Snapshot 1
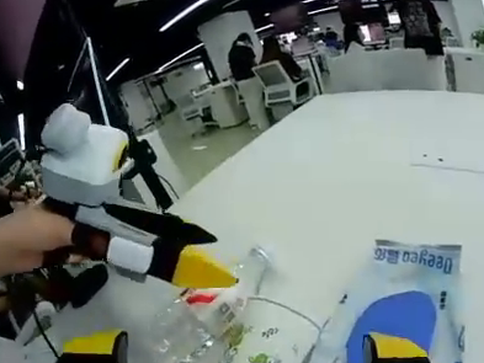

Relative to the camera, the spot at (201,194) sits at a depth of 22 inches.
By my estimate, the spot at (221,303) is 9 inches from the camera.
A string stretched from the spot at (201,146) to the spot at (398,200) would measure 151 inches.
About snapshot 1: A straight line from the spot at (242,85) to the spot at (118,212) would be 136 inches long.
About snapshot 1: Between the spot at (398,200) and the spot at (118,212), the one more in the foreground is the spot at (118,212).
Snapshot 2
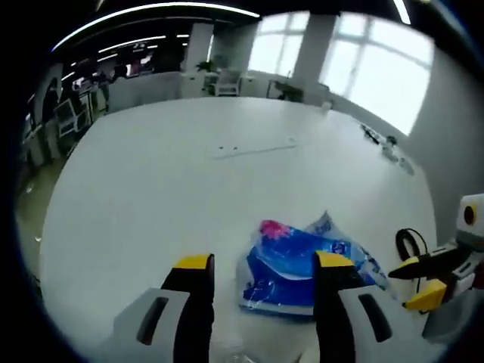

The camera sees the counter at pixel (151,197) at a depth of 8 inches.
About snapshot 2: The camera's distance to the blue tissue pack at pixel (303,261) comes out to 6 inches.
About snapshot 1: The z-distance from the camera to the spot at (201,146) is 158 inches.
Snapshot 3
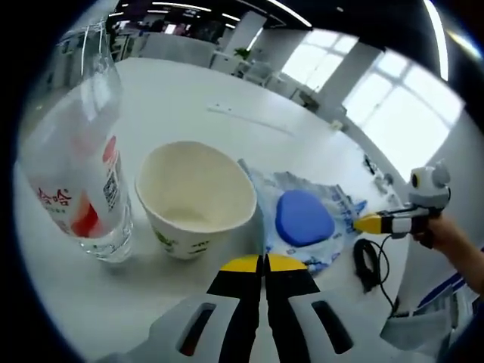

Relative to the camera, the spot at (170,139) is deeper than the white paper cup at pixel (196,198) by 3 inches.
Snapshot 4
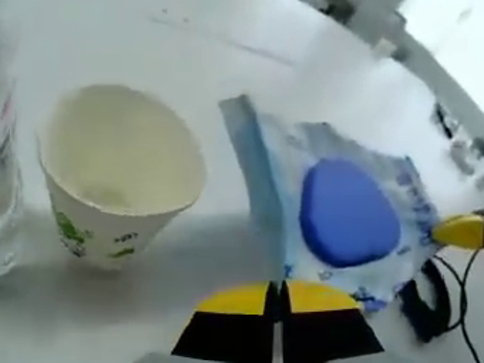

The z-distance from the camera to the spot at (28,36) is 8 inches.
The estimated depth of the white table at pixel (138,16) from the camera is 13 inches.
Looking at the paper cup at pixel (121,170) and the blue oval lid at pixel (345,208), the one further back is the blue oval lid.
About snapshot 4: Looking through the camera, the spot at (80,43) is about 10 inches away.
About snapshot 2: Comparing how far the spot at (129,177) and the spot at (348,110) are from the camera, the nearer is the spot at (129,177).
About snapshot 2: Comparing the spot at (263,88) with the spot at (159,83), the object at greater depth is the spot at (263,88).
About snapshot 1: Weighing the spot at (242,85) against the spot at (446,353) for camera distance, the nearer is the spot at (446,353).
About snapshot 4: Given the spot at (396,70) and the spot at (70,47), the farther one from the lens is the spot at (396,70).
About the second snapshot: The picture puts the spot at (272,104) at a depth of 34 inches.
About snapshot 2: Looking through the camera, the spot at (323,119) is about 33 inches away.
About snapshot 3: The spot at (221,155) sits 4 inches from the camera.
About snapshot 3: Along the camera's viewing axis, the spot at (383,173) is 69 inches out.
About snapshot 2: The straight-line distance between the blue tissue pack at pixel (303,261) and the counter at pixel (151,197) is 9 inches.
